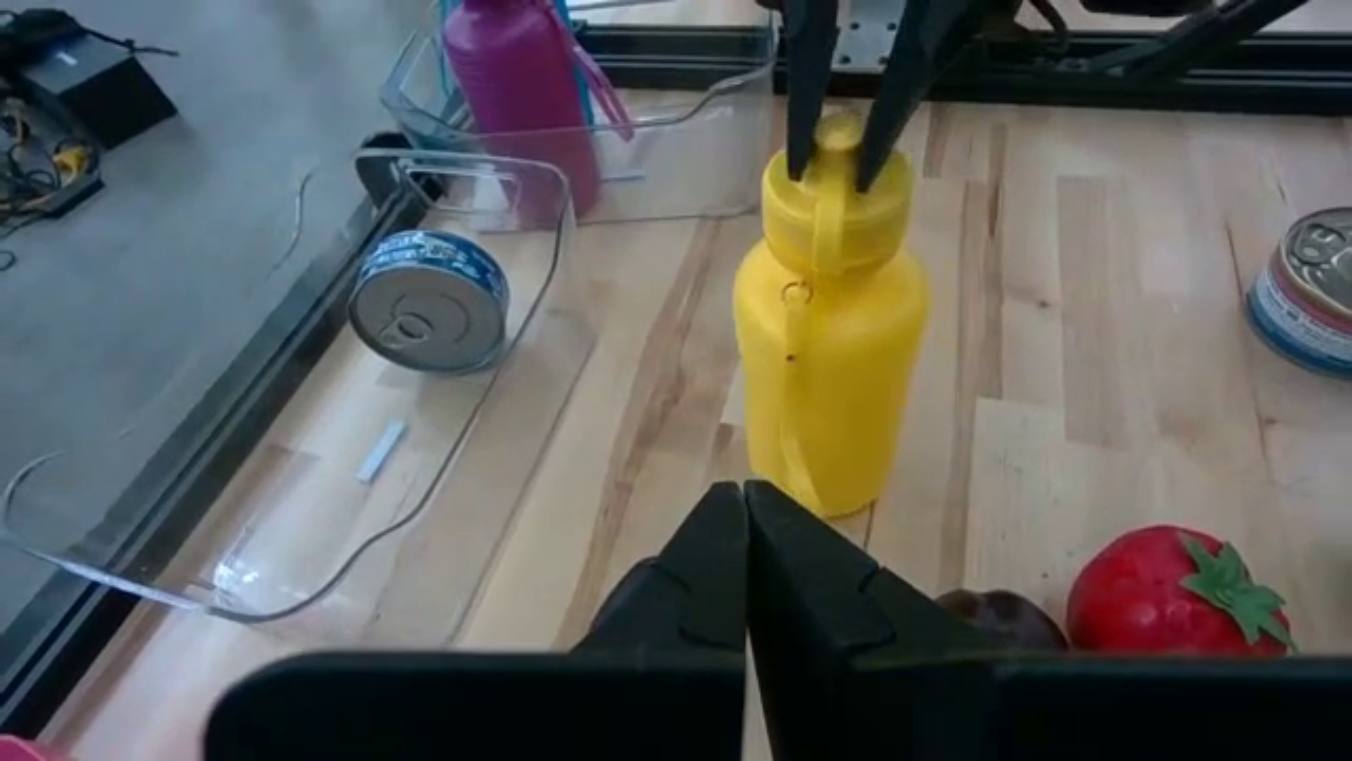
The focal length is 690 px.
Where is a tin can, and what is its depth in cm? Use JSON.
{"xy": [429, 294], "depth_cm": 37.4}
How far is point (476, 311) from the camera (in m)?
0.385
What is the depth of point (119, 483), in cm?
38.1
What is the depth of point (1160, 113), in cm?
48.5
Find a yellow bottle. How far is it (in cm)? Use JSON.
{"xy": [829, 292], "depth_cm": 22.4}
